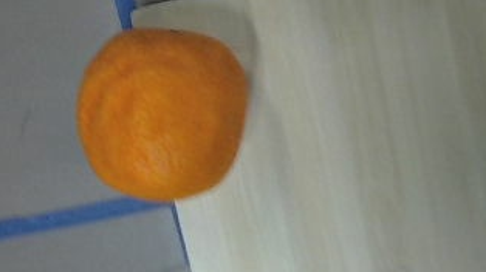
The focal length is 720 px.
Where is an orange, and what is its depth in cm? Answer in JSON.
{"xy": [164, 93], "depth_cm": 28.2}
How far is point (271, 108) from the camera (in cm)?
35.2
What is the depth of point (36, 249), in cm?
38.7
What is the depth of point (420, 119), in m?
0.347
